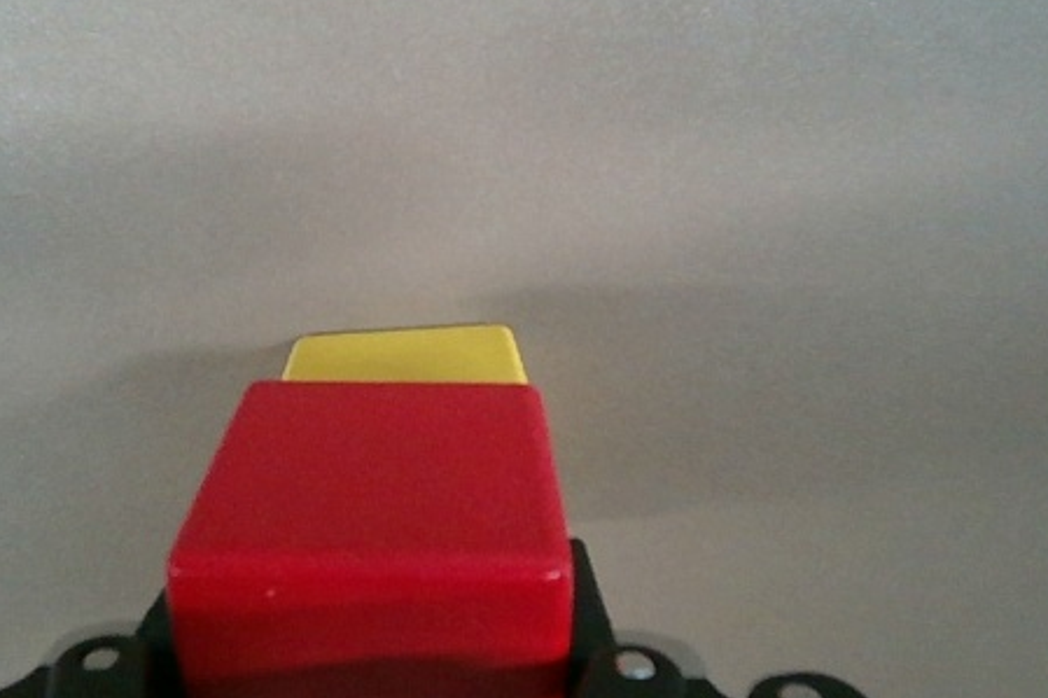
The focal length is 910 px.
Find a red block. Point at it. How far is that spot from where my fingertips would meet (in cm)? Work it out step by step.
Where the fingertips would meet: pixel (388, 620), depth ≈ 16.4 cm
Red block: pixel (374, 573), depth ≈ 11.1 cm
Ahead = object depth - fingertip depth = 11.1 - 16.4 = -5.3 cm
Right of the fingertips ≈ 0.2 cm
Down from the fingertips ≈ -2.6 cm
Distance = sqrt(ahead^2 + right^2 + down^2) = sqrt((-5.3)^2 + 0.2^2 + (-2.6)^2) = 5.9 cm
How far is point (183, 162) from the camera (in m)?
0.205
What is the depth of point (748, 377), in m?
0.222
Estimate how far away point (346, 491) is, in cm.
12.5
